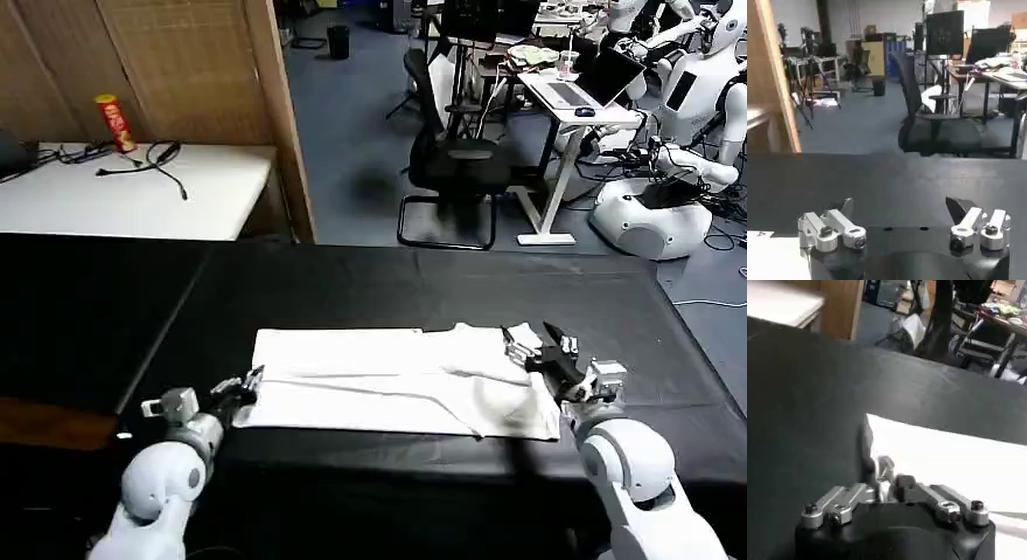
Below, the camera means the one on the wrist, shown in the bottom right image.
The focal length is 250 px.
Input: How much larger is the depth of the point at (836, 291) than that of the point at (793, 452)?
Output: About 29.7 in
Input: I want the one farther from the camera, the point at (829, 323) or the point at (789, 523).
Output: The point at (829, 323)
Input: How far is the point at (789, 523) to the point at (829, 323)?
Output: About 40.5 in
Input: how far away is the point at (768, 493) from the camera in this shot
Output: About 7.0 in
